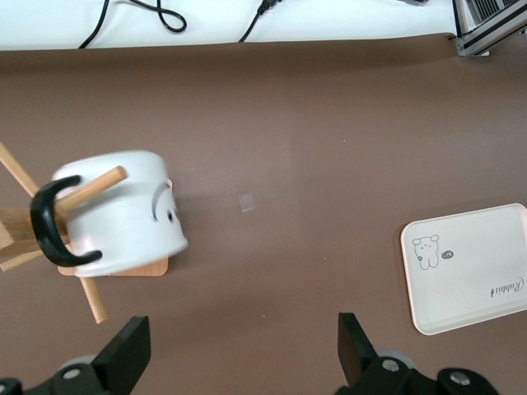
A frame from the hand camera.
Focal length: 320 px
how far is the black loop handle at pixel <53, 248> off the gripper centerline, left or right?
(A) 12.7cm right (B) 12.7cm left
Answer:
(B)
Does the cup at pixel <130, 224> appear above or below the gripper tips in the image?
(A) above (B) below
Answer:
(A)
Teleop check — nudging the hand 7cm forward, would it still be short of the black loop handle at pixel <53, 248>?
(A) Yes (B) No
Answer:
(B)
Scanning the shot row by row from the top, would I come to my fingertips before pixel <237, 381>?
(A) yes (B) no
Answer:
(A)
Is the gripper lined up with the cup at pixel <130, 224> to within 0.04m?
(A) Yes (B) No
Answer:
(B)
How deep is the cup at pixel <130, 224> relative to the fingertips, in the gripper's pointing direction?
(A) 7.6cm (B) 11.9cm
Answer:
(A)
